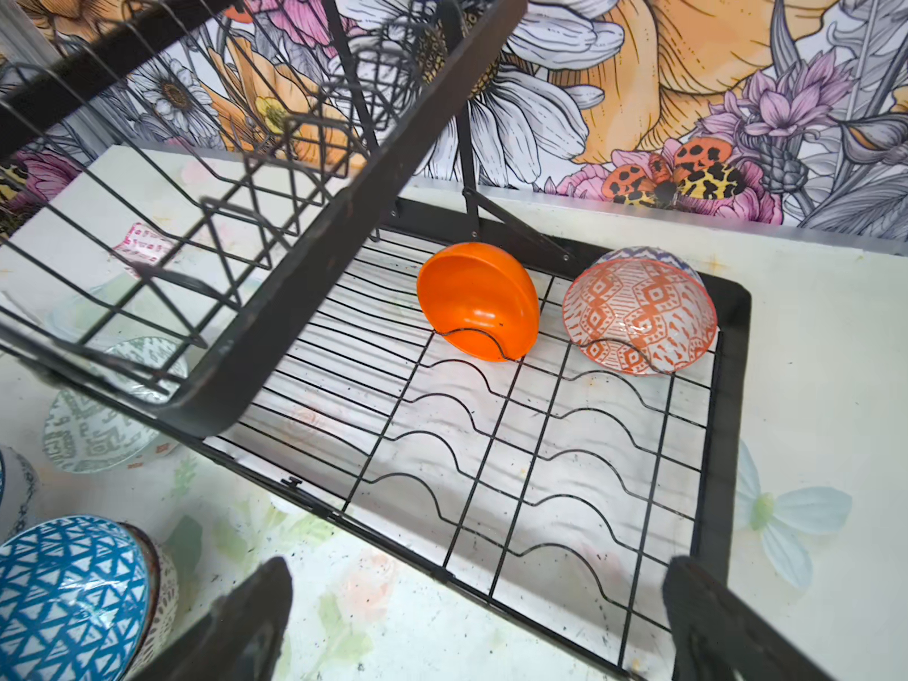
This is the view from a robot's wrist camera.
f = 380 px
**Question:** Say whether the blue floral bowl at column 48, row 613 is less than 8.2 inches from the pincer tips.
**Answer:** No

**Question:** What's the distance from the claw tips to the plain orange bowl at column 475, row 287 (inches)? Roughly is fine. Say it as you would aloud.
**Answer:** Ten inches

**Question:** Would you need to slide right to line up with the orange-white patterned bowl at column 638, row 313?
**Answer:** Yes

